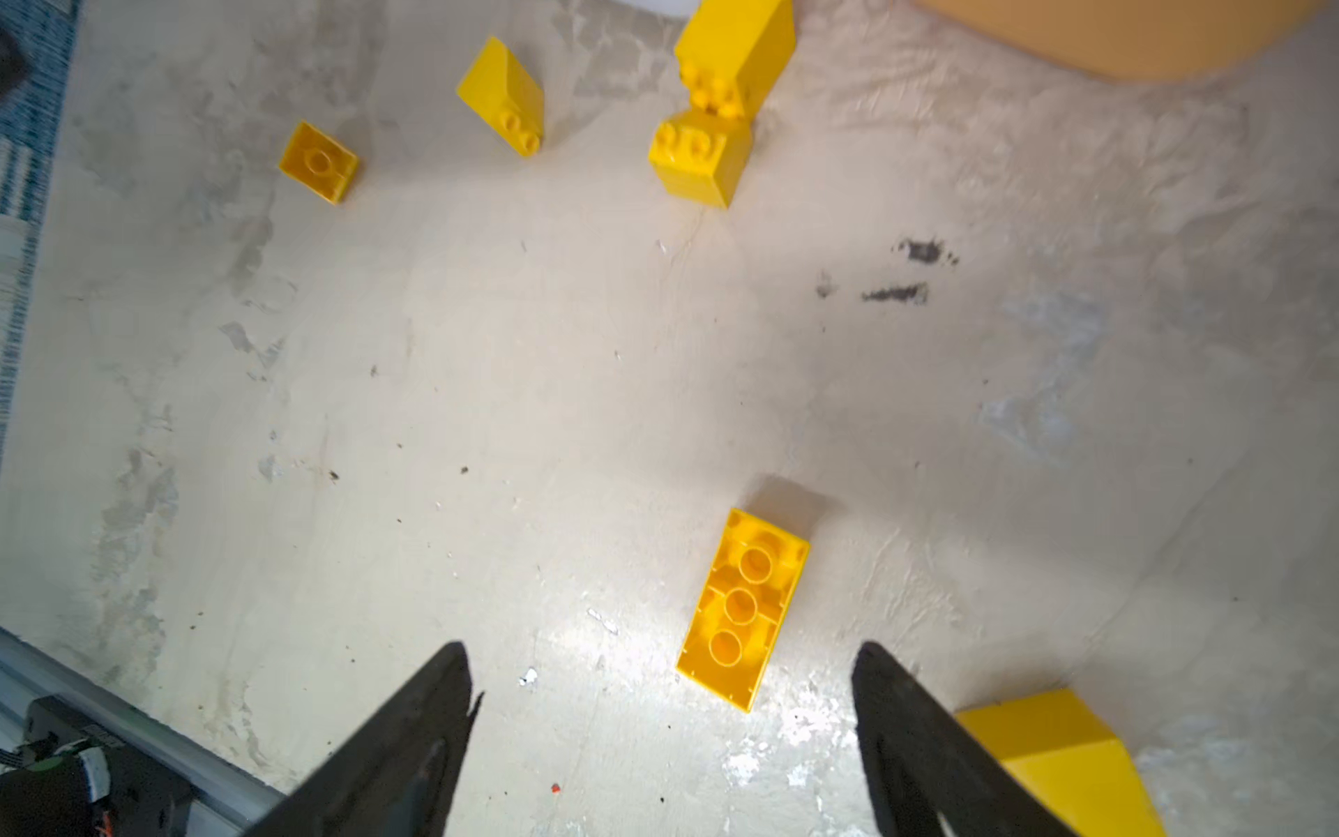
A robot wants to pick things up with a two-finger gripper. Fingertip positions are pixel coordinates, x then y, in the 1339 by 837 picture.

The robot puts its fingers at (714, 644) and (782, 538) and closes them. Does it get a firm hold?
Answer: No

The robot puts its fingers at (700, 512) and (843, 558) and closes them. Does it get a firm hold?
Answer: Yes

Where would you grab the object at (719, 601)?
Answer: [[688, 566], [812, 631]]

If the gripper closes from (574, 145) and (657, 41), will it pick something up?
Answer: No

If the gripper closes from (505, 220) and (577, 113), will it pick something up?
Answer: No

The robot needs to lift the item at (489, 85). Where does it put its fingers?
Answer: [[491, 158], [556, 73]]

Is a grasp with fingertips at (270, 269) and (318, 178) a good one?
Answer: No

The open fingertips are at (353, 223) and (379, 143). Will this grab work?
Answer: No

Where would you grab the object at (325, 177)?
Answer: [[312, 217], [356, 124]]

